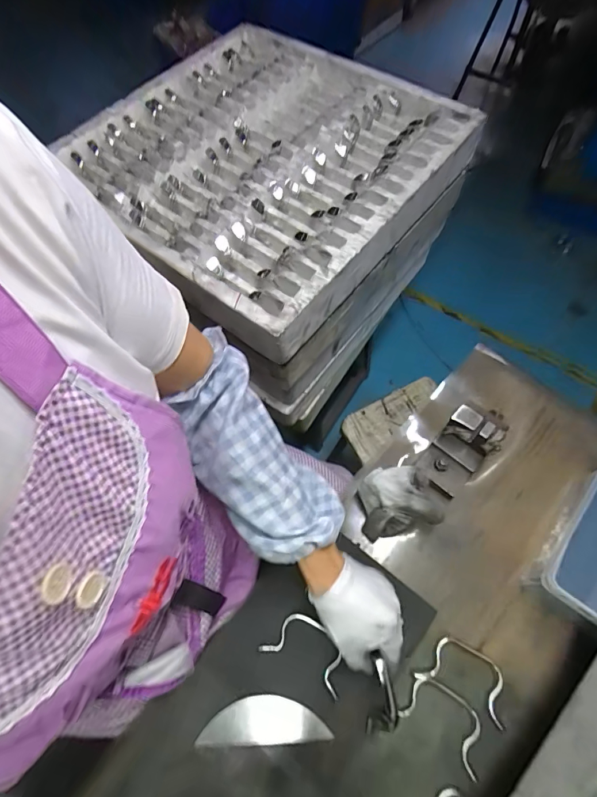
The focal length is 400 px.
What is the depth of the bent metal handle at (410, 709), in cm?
41.3
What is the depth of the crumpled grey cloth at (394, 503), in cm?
49.5
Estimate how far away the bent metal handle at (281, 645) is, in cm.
44.1
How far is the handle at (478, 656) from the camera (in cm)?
43.4
